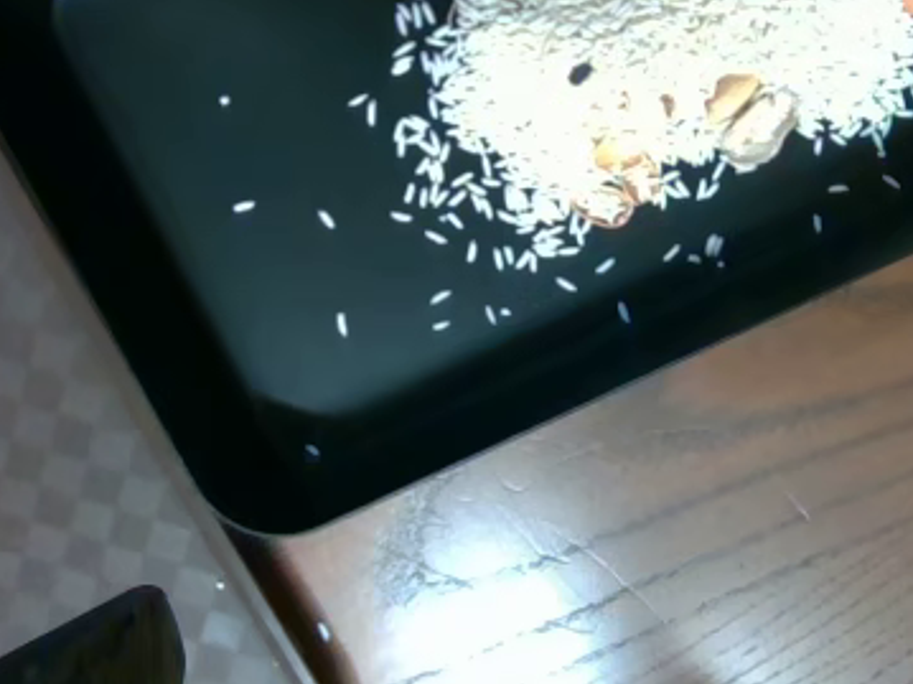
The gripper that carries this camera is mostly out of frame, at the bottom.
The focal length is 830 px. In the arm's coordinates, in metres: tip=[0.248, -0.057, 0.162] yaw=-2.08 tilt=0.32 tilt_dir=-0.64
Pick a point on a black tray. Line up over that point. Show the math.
Black tray: pixel (202, 3)
Where the gripper would land: (550, 417)
Offset right in the picture ≈ -0.104 m
Offset up in the picture ≈ 0.121 m
Picture right, in the arm's axes = (cos(yaw), sin(yaw)) = (cos(-2.08), sin(-2.08)) = (-0.487, -0.873)
Picture up, in the arm's axes = (-sin(yaw), cos(yaw)) = (0.873, -0.487)
Move = offset right · picture right + offset up · picture up = -0.104 · (-0.487, -0.873) + 0.121 · (0.873, -0.487) = (0.156, 0.032) m
Target = tip + move = (0.248, -0.057) + (0.156, 0.032) = (0.404, -0.025) m
Distance to move = √(0.156² + 0.032²) = 0.159 m
Lined up before the move (within 0.02 m)? 0.159 ≥ 0.02, so no
